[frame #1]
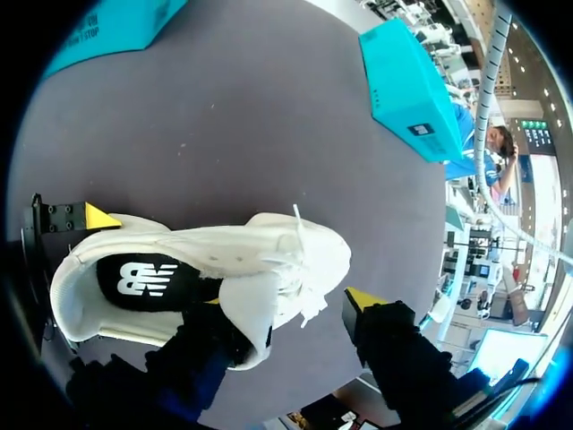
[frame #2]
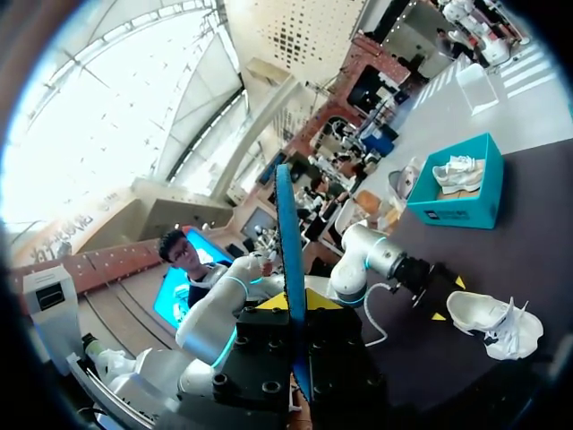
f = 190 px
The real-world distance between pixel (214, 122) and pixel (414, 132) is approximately 6.696 m.
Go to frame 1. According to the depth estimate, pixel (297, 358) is 0.252 m from the camera.
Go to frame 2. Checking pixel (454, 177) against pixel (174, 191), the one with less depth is pixel (454, 177).
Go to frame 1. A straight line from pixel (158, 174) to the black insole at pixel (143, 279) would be 0.100 m long.
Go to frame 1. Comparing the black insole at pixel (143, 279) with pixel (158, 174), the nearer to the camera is the black insole at pixel (143, 279).
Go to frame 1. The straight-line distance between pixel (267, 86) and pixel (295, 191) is 0.148 m.
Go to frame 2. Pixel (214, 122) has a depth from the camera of 6.030 m.
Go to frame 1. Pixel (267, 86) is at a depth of 0.198 m.
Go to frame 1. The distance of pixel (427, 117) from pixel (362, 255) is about 0.303 m.
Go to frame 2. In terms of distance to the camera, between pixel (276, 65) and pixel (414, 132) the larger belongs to pixel (276, 65).
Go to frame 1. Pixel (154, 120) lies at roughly 0.131 m from the camera.
